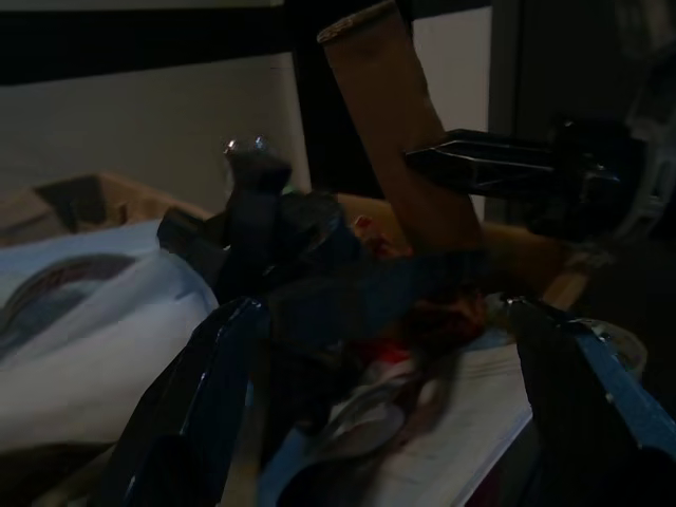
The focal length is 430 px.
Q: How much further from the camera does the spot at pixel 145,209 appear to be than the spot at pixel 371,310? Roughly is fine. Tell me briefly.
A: 21 centimetres behind.
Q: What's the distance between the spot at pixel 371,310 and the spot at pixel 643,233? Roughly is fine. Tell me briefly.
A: About 16 centimetres, straight-line.
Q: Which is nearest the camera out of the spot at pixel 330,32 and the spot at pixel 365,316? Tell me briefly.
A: The spot at pixel 365,316, by the look of it.
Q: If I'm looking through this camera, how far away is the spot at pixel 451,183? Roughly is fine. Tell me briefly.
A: It's roughly 23 centimetres from the lens.
